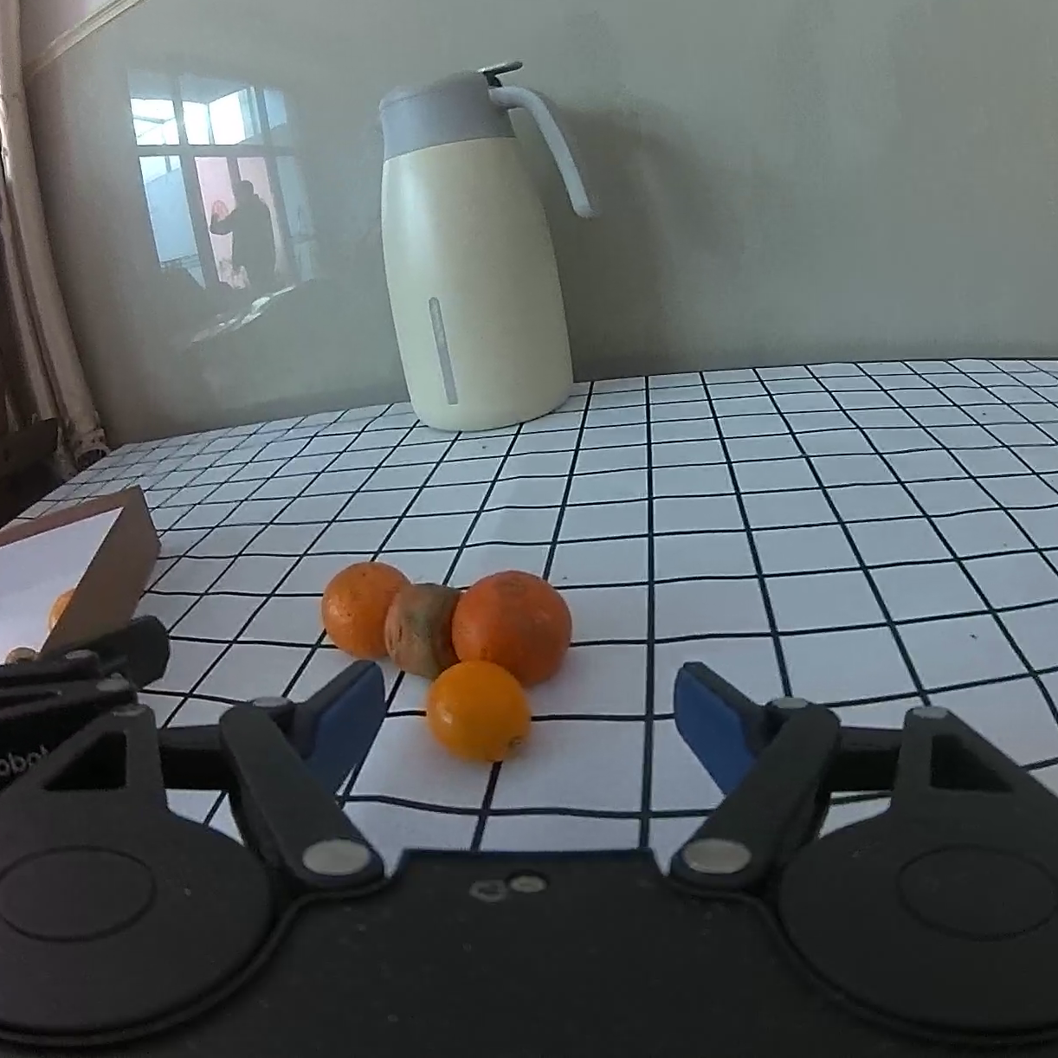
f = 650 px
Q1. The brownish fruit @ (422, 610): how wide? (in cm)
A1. 2.5 cm.

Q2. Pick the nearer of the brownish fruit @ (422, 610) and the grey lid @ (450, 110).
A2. The brownish fruit.

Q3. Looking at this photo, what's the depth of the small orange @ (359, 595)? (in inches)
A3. 9.5 in.

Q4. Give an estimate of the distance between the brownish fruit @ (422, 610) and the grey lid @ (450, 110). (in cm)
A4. 35.9 cm.

